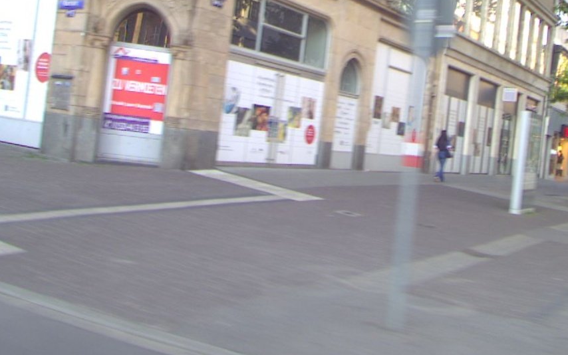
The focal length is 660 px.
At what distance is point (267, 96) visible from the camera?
16.4m

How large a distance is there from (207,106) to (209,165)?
124cm

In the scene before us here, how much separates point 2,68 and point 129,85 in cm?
360

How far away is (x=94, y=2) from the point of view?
513 inches

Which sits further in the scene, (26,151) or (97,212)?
(26,151)

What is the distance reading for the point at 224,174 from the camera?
14.6 meters

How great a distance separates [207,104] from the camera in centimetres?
1393

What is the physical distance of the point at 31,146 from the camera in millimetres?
14636

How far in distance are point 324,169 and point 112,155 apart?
259 inches

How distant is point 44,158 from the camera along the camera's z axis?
13.7 m

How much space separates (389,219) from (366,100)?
27.9 ft

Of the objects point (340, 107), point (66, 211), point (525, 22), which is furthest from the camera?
point (525, 22)

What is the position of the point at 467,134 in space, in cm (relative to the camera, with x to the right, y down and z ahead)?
(786, -177, 2775)

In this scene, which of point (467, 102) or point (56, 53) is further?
point (467, 102)

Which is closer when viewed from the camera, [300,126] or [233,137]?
[233,137]

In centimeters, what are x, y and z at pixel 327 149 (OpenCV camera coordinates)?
(123, -78, 1861)

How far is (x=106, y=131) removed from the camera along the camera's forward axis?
13964 mm

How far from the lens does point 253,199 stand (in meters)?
12.0

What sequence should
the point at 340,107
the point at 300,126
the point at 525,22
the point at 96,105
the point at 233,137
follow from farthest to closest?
1. the point at 525,22
2. the point at 340,107
3. the point at 300,126
4. the point at 233,137
5. the point at 96,105

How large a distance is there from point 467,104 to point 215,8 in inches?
660

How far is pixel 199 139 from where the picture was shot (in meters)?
13.9

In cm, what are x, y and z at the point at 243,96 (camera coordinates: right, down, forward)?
(-97, -185, 1557)

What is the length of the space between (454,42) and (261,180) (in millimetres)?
9830
